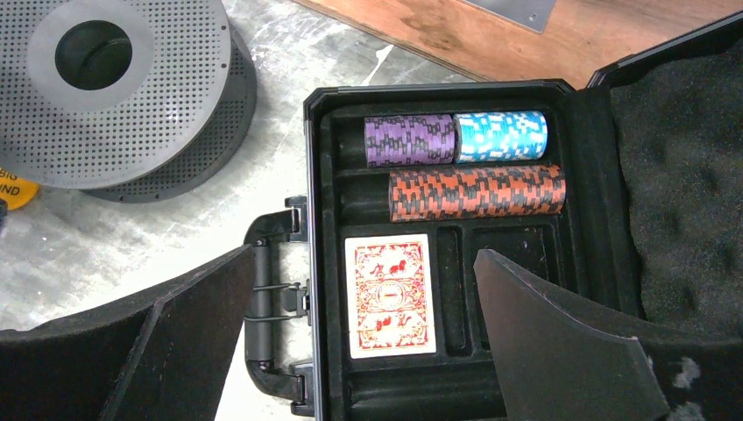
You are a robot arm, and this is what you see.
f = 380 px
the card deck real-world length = 0.090 metres
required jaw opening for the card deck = 0.064 metres
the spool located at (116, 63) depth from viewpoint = 0.321 metres
